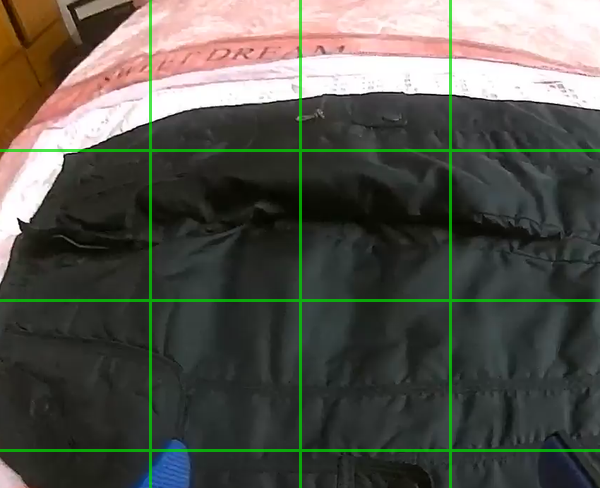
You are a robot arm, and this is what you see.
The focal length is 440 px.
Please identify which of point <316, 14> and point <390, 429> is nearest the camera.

Point <390, 429>

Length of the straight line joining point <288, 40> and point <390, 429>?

57.1 centimeters

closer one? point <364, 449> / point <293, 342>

Point <364, 449>

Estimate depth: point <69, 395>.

26.6 centimeters

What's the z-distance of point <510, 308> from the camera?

25.9 centimeters

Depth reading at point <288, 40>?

60.9 centimeters

